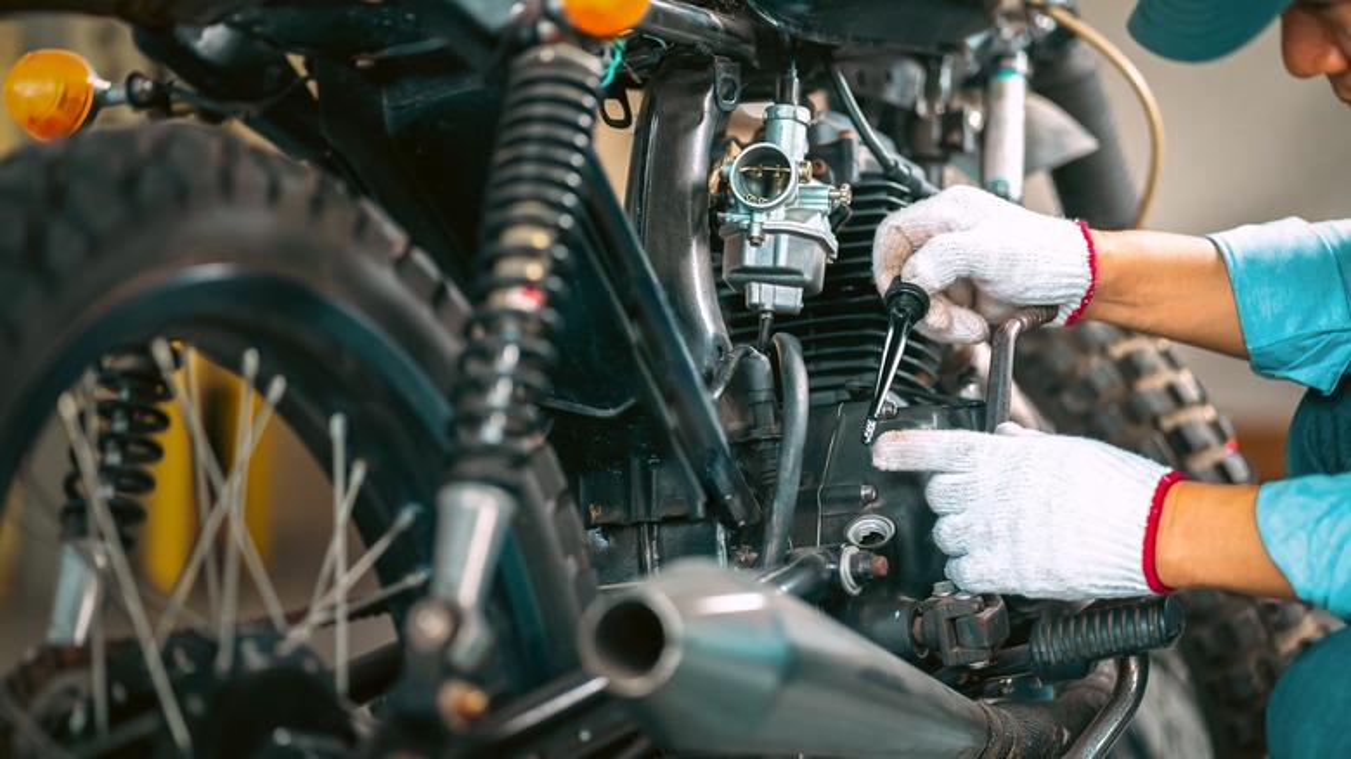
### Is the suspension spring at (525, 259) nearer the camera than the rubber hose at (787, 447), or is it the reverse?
the suspension spring

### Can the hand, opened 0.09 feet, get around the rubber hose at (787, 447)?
yep

